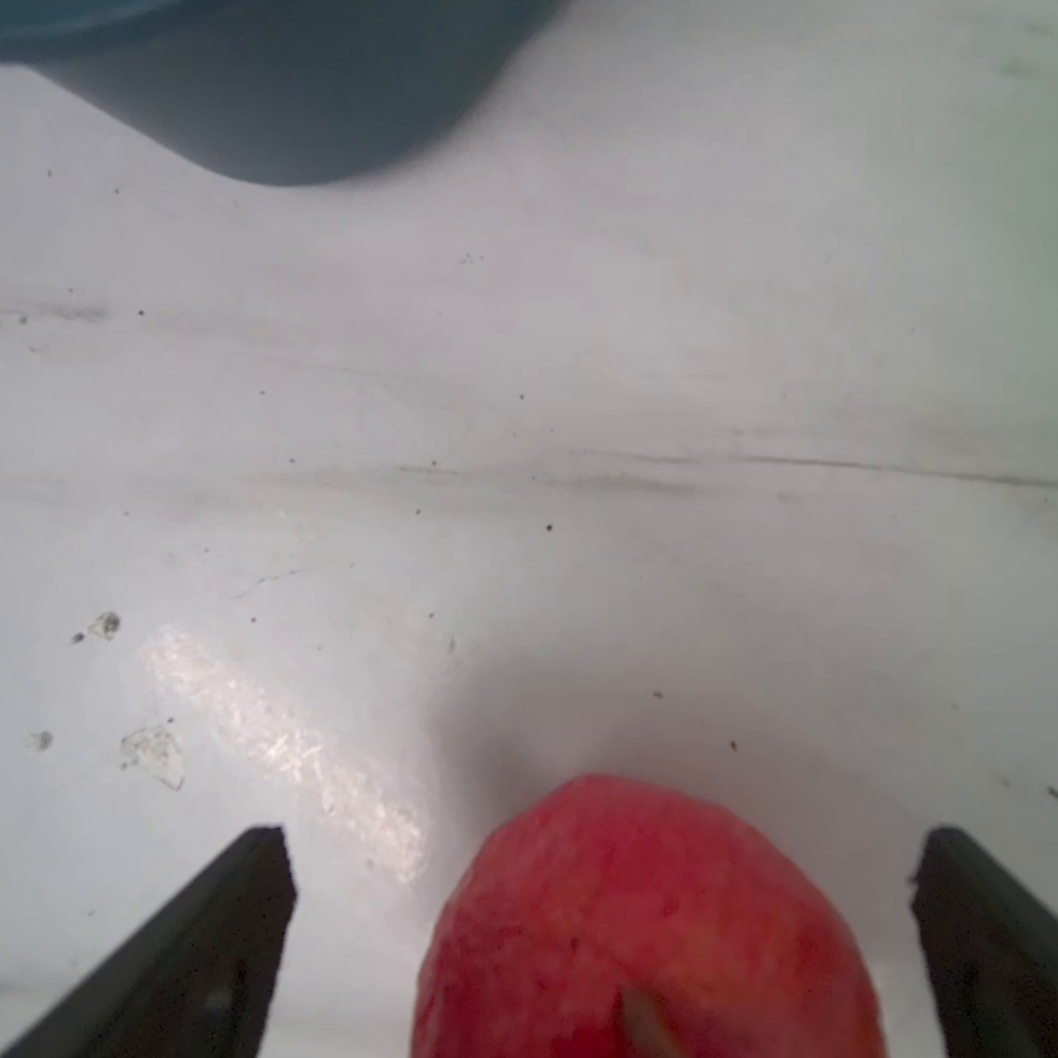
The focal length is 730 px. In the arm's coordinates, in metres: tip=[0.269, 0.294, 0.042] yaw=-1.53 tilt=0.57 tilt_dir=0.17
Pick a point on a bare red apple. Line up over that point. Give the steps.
Bare red apple: at (643, 985)
Where the gripper would land: (606, 885)
Gap right in the picture: about 0.006 m
Gap up in the picture: about 0.002 m
Picture right, in the arm's axes = (cos(yaw), sin(yaw)) = (cos(-1.53), sin(-1.53)) = (0.041, -0.999)
Picture up, in the arm's axes = (-sin(yaw), cos(yaw)) = (0.999, 0.041)
Move = gap right * picture right + gap up * picture up = 0.006 * (0.041, -0.999) + 0.002 * (0.999, 0.041) = (0.002, -0.006) m
Goal = tip + move = (0.269, 0.294) + (0.002, -0.006) = (0.271, 0.288) m
Distance to move = sqrt(0.002^2 + (-0.006)^2) = 0.006 m
Lined up already (within 0.02 m)? 0.006 < 0.02, so yes
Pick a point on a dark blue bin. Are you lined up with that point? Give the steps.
Dark blue bin: at (298, 41)
Where the gripper would land: (606, 885)
Gap right in the picture: about -0.037 m
Gap up in the picture: about 0.100 m
Picture right, in the arm's axes = (cos(yaw), sin(yaw)) = (cos(-1.53), sin(-1.53)) = (0.041, -0.999)
Picture up, in the arm's axes = (-sin(yaw), cos(yaw)) = (0.999, 0.041)
Move = gap right * picture right + gap up * picture up = -0.037 * (0.041, -0.999) + 0.100 * (0.999, 0.041) = (0.098, 0.041) m
Goal = tip + move = (0.269, 0.294) + (0.098, 0.041) = (0.367, 0.335) m
Distance to move = sqrt(0.098^2 + 0.041^2) = 0.106 m
Lined up (within 0.02 m)? 0.106 >= 0.02, so no
